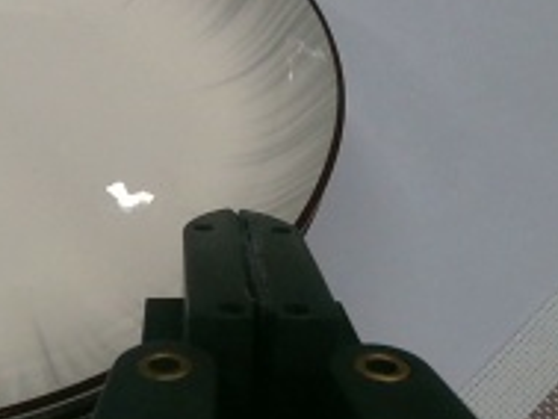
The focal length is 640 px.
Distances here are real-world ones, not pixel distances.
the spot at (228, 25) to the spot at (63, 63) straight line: 5.4 cm
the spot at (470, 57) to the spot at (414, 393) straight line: 20.3 cm
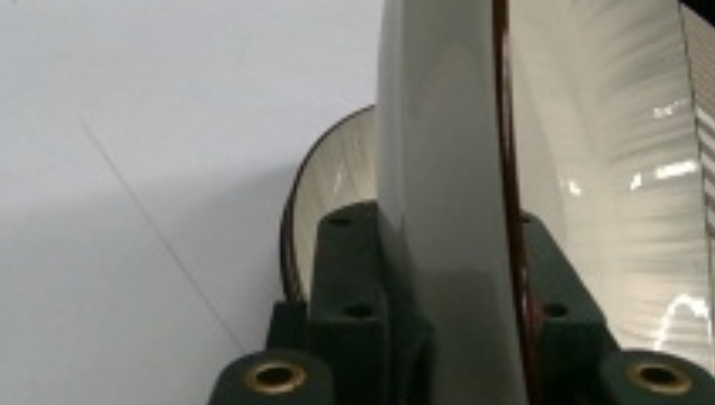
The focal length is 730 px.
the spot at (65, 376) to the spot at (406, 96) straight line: 15.2 cm
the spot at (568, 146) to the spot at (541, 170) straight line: 1.6 cm
